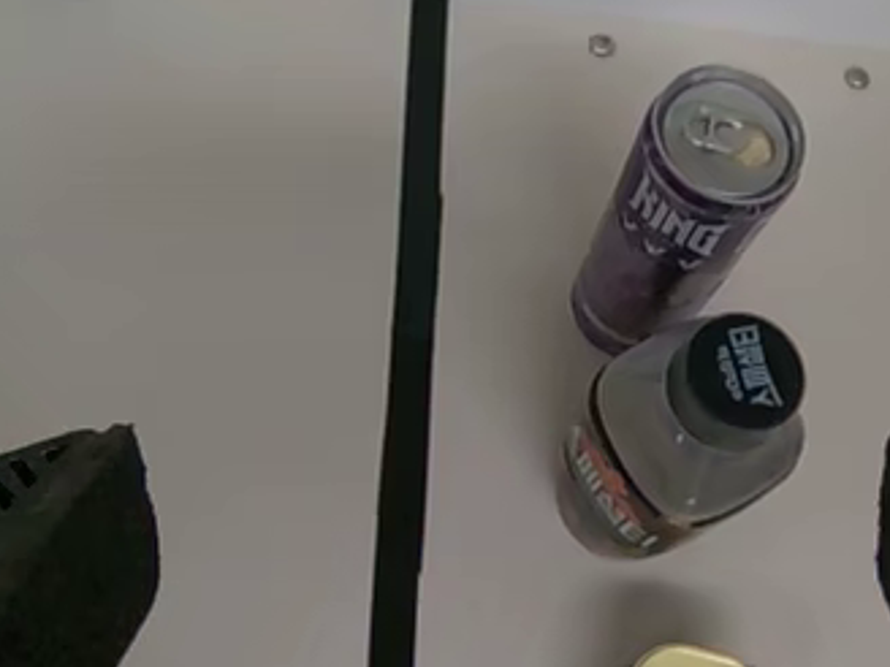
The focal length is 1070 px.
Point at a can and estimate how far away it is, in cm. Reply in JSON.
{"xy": [714, 161], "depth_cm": 36.3}
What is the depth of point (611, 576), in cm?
46.2
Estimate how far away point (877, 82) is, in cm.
57.9
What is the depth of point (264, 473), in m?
0.447
